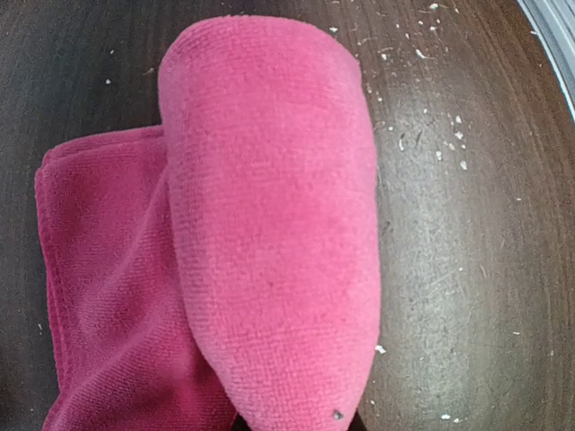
the flatter layers at pixel <99, 269> offset above or below gripper aim (wrist camera) ... 3.1 centimeters up
the flatter layers at pixel <99, 269> lateral side relative to the gripper ... left
camera-to-flatter layers at pixel <99, 269> distance ... 9.8 centimeters
